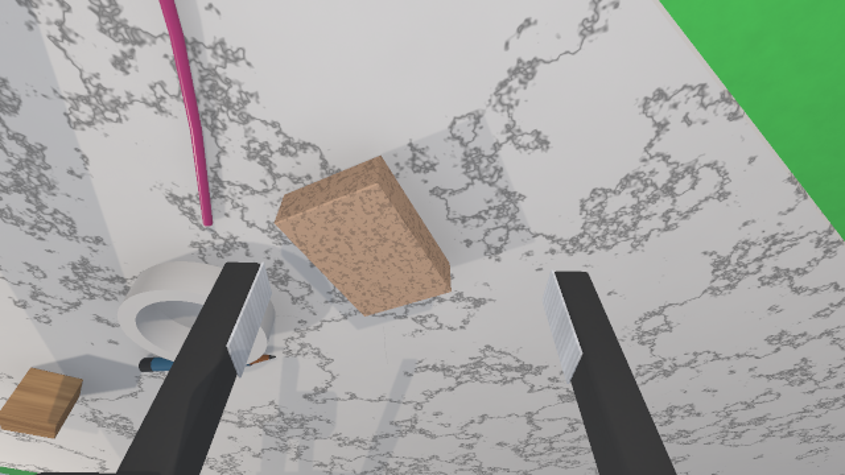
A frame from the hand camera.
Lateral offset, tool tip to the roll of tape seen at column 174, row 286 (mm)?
150 millimetres to the left
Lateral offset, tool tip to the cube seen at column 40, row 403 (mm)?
325 millimetres to the left
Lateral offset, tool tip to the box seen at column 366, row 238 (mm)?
26 millimetres to the left
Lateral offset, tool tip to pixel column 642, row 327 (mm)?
178 millimetres to the right
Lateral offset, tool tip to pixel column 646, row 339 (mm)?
187 millimetres to the right
